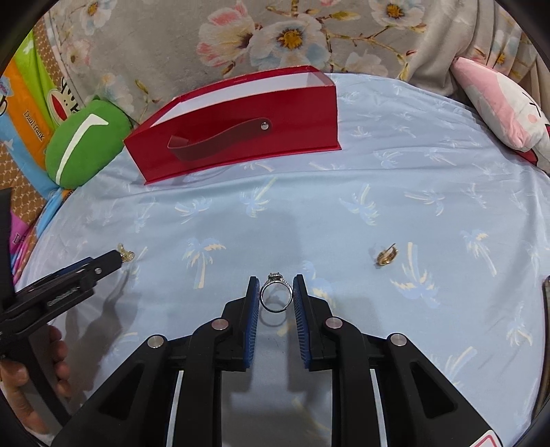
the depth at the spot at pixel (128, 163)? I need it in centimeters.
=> 41.9 centimeters.
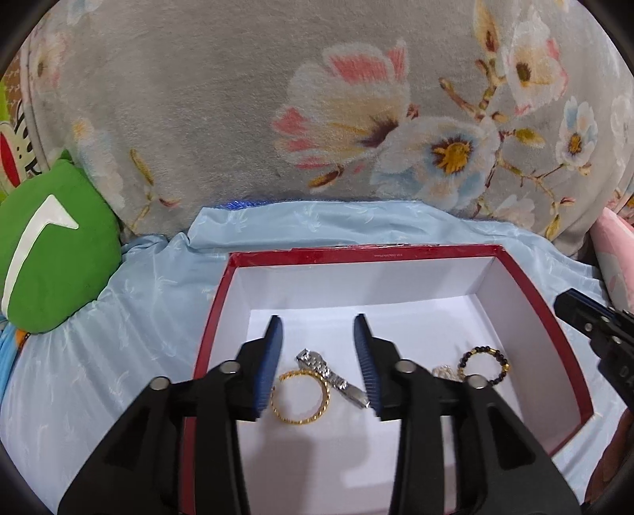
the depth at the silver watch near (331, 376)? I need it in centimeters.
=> 22.0 centimeters.
